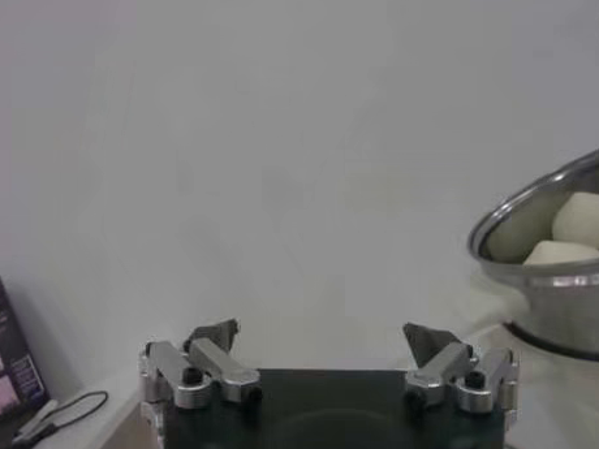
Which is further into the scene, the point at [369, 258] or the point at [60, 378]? The point at [60, 378].
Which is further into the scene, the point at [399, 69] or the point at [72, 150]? The point at [72, 150].
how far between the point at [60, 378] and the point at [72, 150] About 42.1 cm.
